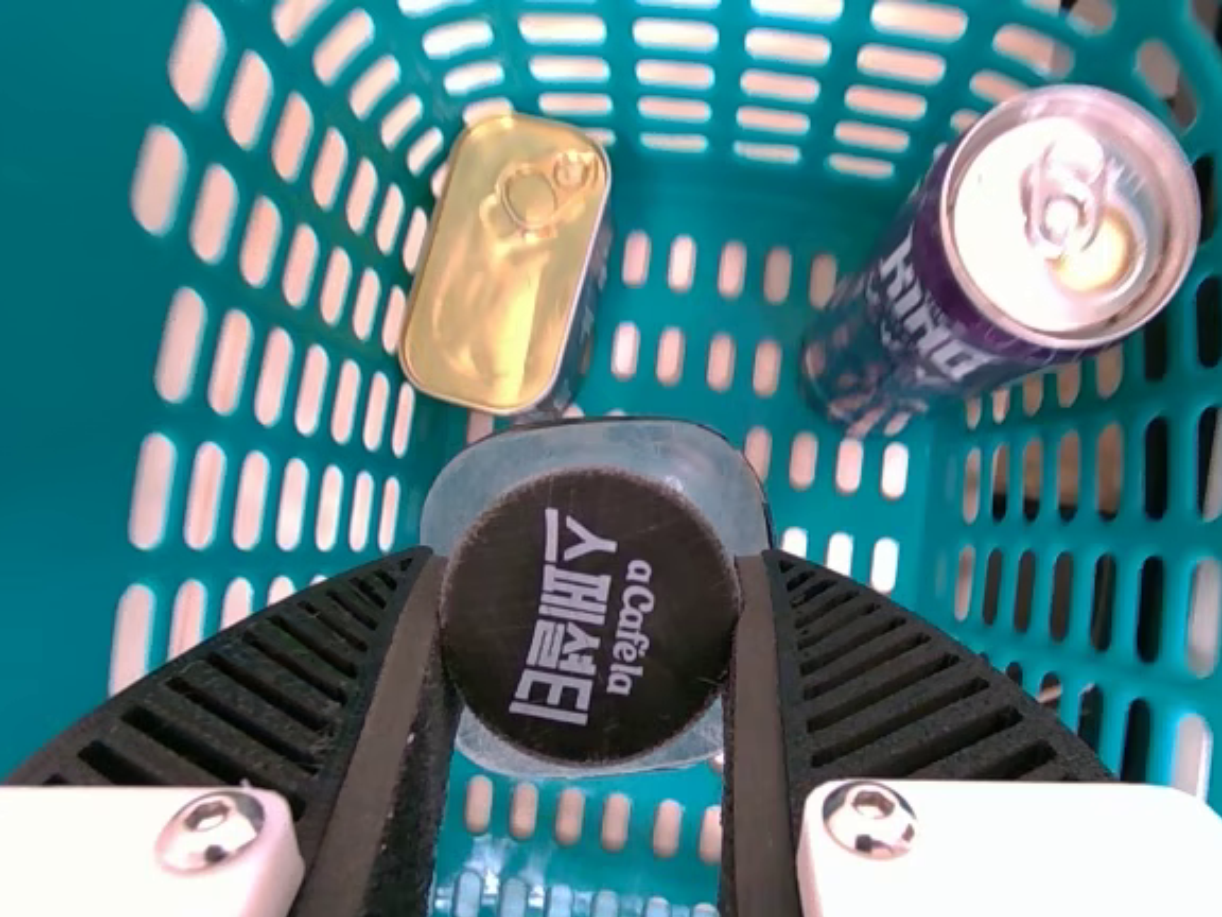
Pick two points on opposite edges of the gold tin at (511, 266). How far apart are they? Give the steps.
True span ≈ 10.2 cm
Edge pixels: (483, 411), (541, 120)
Span in the image = √((541 − 483)² + (411 − 120)²) = 297 px
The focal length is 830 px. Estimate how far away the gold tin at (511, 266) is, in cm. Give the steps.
Depth = focal length × true span / span in the image = 830 × 10.2 / 297 = 28.5 cm
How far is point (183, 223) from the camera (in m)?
0.182
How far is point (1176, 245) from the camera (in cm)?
17.2
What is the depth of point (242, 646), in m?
0.096
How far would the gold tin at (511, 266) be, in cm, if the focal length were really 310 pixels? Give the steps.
Depth = focal length × true span / span in the image = 310 × 10.2 / 297 = 10.6 cm
